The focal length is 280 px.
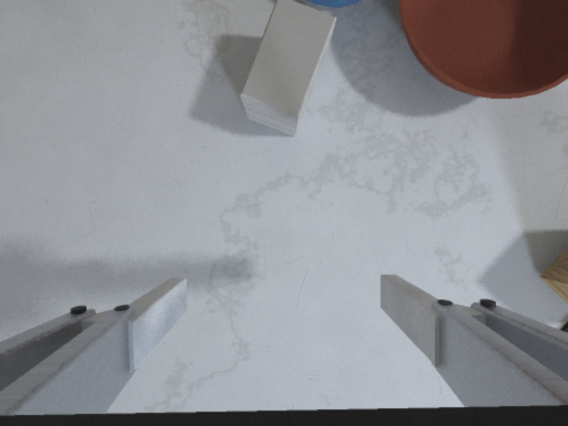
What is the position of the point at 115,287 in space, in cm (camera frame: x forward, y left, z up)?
(22.8, 13.7, -6.1)

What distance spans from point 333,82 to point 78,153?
216 millimetres

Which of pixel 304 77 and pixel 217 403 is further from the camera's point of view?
pixel 217 403

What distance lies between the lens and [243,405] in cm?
22.9

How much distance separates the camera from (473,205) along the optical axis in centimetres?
22.9

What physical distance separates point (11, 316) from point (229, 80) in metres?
0.26

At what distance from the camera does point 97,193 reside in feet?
0.75

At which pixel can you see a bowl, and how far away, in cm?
(489, 43), 22.5 cm

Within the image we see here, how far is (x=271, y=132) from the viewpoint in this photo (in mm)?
228

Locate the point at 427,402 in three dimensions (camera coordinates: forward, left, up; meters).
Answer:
(0.230, -0.118, -0.155)

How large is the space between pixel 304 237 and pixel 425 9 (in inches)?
8.16

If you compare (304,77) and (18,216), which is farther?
(18,216)

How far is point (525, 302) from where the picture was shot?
23.0cm

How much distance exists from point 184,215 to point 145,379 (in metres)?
0.14

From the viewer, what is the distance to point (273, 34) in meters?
0.18

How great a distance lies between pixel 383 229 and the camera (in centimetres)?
22.9

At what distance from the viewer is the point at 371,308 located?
0.23 m

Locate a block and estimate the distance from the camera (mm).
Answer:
(286, 66), 181 mm
